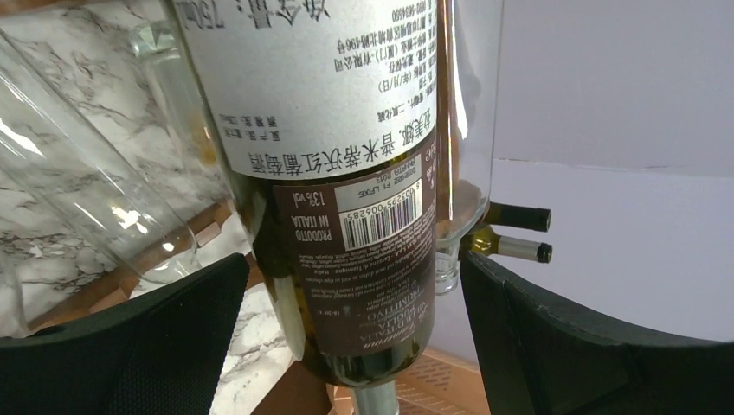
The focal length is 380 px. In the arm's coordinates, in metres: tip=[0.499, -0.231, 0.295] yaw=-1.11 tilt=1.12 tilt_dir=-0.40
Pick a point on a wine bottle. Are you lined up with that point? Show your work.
Wine bottle: pixel (485, 242)
Going straight down, the gripper lands at: (352, 259)
Error right in the picture: about 0.414 m
Error up in the picture: about -0.123 m, after correcting for the viewing angle (in raw pixels, the point is above the landing spot)
Picture right, in the arm's axes = (cos(yaw), sin(yaw)) = (cos(-1.11), sin(-1.11)) = (0.445, -0.896)
Picture up, in the arm's axes = (-sin(yaw), cos(yaw)) = (0.896, 0.445)
Move = error right * picture right + error up * picture up = 0.414 * (0.445, -0.896) + (-0.123) * (0.896, 0.445) = (0.074, -0.426) m
Goal = tip + move = (0.499, -0.231) + (0.074, -0.426) = (0.573, -0.657) m
Distance to move = sqrt(0.074^2 + (-0.426)^2) = 0.432 m
Lined up (within 0.02 m)? 0.432 >= 0.02, so no
